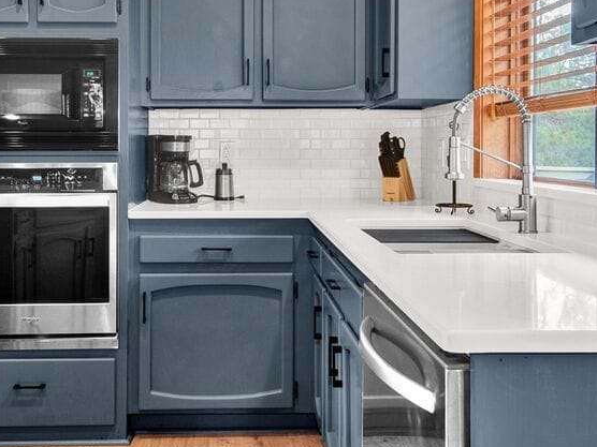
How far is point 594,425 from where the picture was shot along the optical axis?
46.5 inches

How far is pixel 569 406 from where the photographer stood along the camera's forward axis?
1.17 m

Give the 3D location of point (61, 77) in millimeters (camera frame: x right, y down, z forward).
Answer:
(-930, -571, 2766)

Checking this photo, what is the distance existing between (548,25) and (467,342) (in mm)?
1591

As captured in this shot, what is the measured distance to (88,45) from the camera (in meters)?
2.77

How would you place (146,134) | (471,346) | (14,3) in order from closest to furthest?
(471,346), (14,3), (146,134)

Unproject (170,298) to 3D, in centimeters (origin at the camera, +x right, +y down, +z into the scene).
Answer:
(-52, 30, 294)

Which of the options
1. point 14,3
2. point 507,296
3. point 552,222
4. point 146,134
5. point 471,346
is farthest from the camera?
point 146,134

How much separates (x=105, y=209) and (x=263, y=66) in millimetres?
955

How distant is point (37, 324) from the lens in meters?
2.81

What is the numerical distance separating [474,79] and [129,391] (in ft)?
5.99

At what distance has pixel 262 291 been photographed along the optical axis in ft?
9.73

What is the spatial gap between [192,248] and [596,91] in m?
1.56

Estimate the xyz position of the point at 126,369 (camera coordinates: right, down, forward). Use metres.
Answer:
(-0.68, 0.57, 2.89)

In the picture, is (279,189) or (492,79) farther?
(279,189)

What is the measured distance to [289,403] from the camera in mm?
3015

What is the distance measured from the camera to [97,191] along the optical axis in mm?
2799

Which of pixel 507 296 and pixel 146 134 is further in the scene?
pixel 146 134

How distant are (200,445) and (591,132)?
1.83 meters

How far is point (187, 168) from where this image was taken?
3244mm

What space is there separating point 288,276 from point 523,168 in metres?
1.10

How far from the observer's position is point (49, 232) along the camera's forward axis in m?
2.78

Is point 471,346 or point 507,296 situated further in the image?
point 507,296
